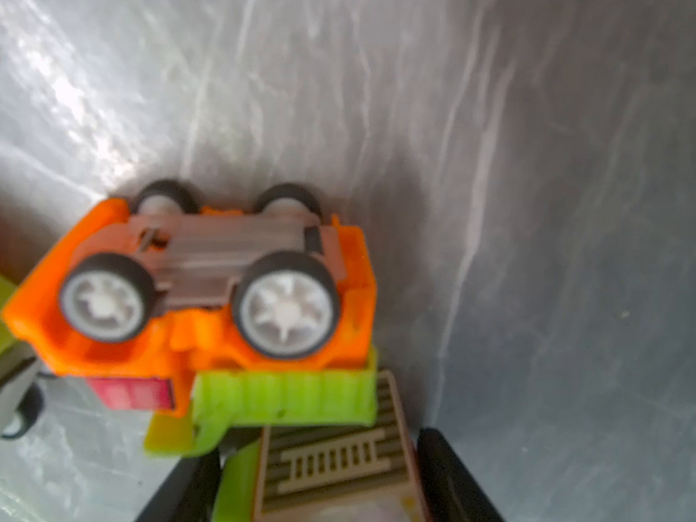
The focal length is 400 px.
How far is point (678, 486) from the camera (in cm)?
11.1
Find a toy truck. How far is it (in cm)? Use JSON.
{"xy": [175, 302], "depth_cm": 5.2}
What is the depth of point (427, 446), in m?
0.09
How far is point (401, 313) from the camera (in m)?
0.09
